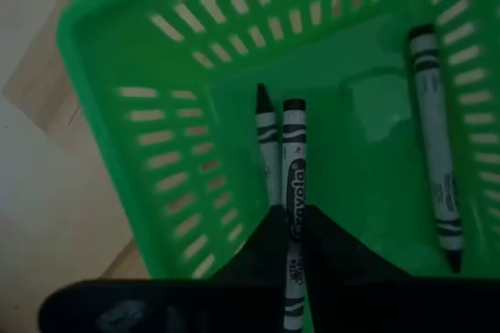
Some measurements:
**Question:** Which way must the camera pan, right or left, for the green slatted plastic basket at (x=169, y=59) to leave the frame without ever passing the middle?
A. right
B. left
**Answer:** A.

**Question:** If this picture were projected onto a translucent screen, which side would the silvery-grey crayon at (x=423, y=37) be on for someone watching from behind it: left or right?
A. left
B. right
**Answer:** A.

